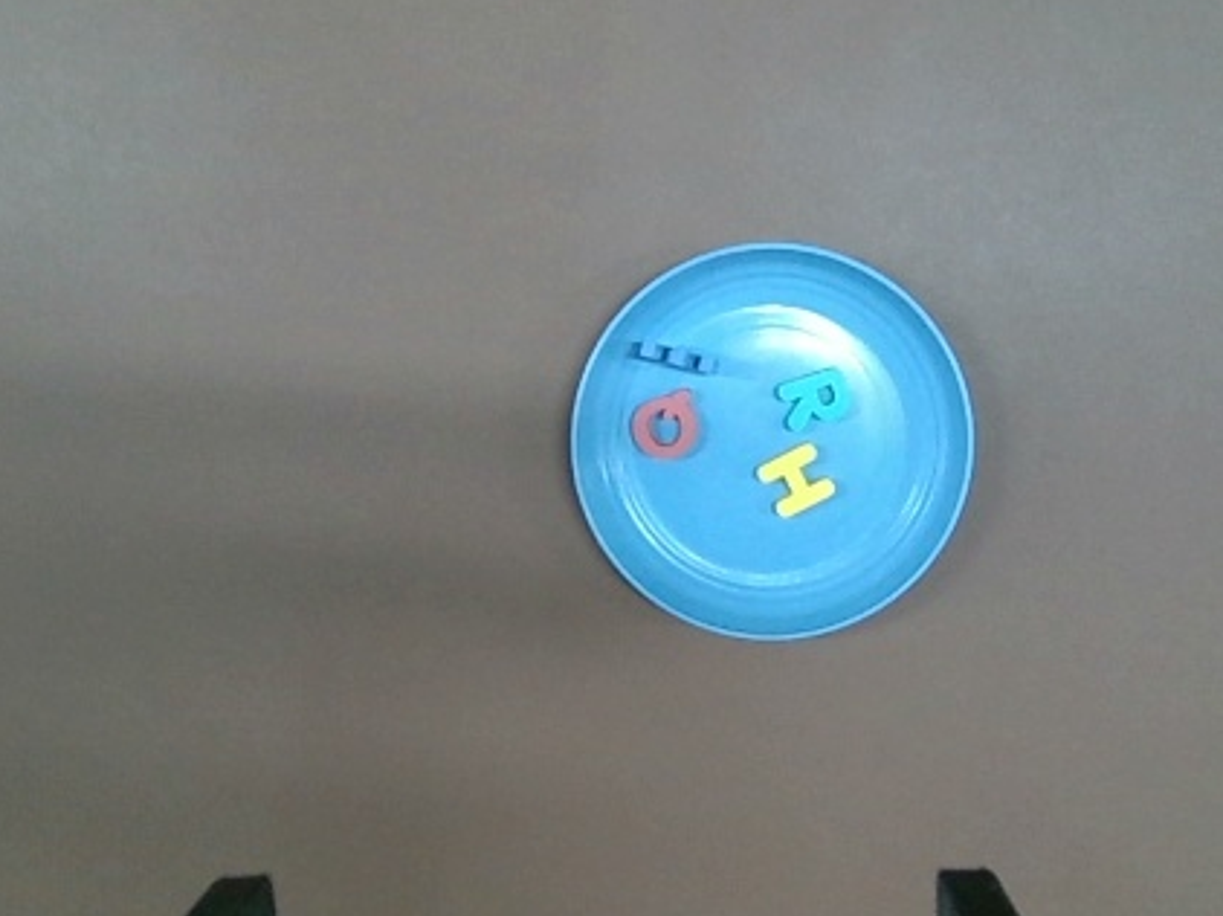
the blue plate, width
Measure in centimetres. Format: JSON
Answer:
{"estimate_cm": 19.7}
